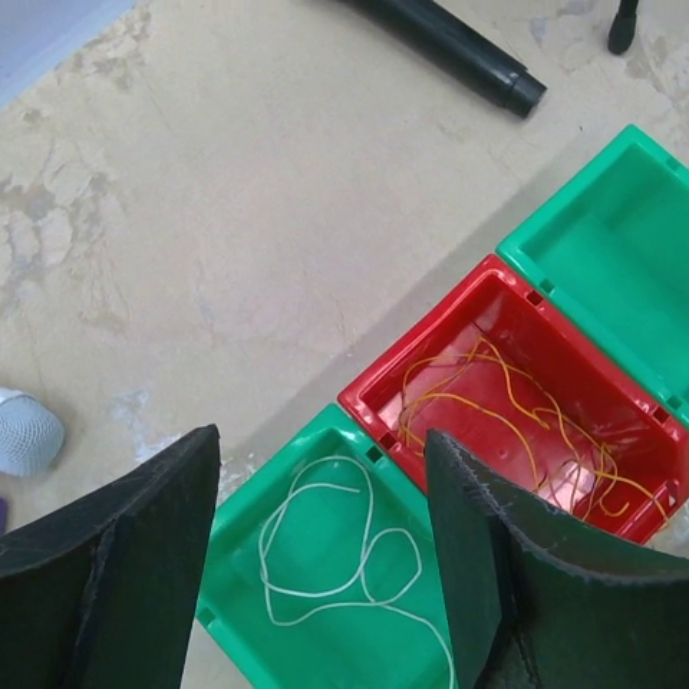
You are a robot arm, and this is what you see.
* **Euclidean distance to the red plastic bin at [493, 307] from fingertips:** 210 mm
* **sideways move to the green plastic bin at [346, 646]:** 6 mm right
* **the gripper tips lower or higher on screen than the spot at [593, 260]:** lower
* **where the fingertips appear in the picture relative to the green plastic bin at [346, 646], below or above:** above
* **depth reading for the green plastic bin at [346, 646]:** 329 mm
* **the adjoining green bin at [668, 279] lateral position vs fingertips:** 228 mm right
